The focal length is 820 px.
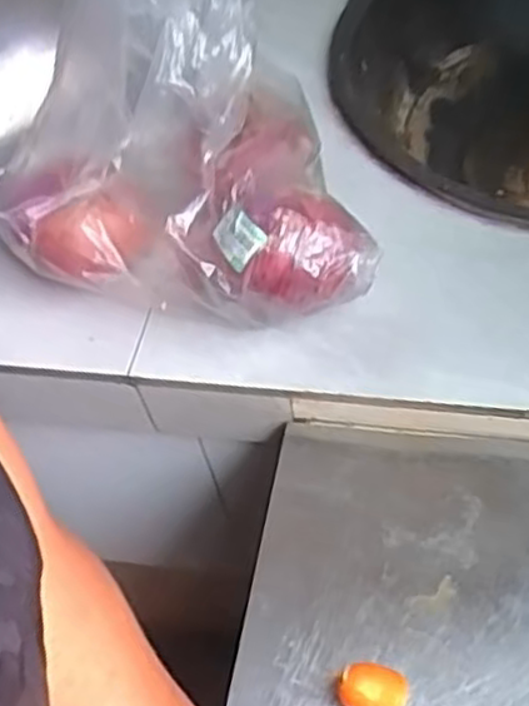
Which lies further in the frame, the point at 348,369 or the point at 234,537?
the point at 234,537

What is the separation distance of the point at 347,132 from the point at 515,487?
341 millimetres

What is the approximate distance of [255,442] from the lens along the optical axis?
630mm

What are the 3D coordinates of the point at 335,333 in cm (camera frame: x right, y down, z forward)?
(5.1, -1.3, 58.2)

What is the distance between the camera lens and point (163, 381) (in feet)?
1.917

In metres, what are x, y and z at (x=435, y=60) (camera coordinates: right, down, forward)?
(0.179, -0.297, 0.872)

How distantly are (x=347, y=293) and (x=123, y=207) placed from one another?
0.162 metres

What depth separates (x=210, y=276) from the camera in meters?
0.544

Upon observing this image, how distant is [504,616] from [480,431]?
135mm

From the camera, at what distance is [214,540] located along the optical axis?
829mm

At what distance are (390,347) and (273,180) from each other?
0.443 ft

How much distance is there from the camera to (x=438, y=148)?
3.024ft

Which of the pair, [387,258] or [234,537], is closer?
[387,258]

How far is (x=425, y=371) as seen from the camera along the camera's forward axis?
551mm

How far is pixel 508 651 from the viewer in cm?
45.3

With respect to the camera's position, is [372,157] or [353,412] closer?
[353,412]

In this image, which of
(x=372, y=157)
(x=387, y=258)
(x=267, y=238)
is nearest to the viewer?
(x=267, y=238)

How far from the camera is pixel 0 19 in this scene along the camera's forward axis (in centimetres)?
65.9

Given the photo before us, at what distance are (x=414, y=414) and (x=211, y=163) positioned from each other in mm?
207

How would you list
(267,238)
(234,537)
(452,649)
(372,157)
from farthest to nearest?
(234,537) > (372,157) > (267,238) > (452,649)

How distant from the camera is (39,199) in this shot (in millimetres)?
586

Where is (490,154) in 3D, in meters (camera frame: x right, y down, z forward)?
(0.254, -0.219, 0.926)

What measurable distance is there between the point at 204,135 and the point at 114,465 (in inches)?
12.47
